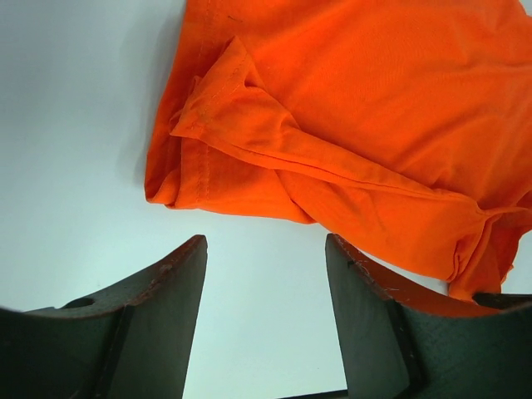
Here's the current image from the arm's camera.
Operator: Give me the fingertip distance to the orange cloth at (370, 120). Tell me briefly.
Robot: The orange cloth at (370, 120) sits 178 mm from the gripper's fingertips.
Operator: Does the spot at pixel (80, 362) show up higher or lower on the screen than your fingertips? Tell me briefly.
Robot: The spot at pixel (80, 362) is lower in the picture.
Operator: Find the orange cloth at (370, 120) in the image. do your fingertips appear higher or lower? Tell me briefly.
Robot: The fingertips are lower in the image.
